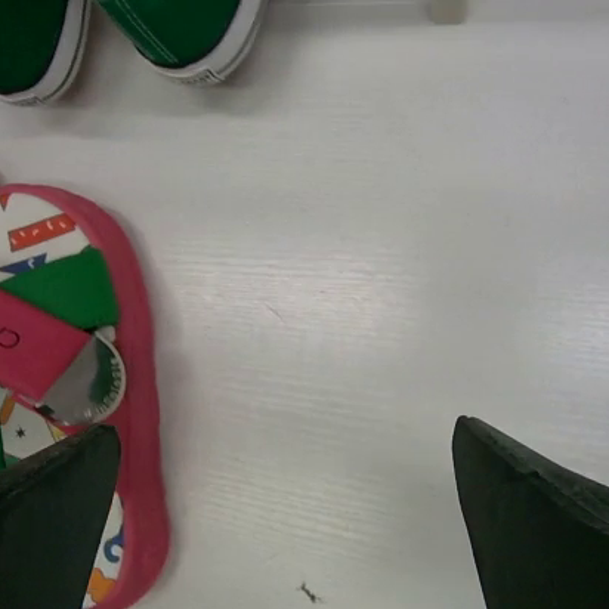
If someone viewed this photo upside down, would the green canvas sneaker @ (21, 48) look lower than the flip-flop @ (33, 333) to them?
Yes.
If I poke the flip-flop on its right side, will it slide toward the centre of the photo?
No.
